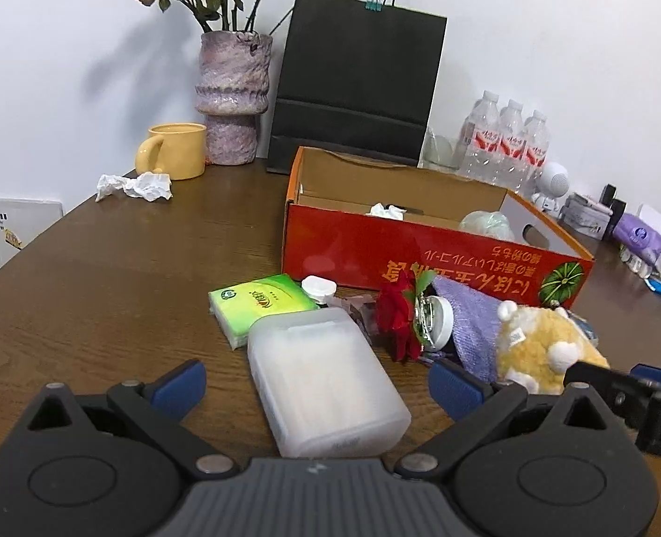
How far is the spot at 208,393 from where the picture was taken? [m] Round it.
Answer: 0.19
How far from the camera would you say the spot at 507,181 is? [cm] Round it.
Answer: 66
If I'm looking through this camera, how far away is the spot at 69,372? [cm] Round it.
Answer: 17
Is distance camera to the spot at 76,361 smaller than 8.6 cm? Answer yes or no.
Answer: no
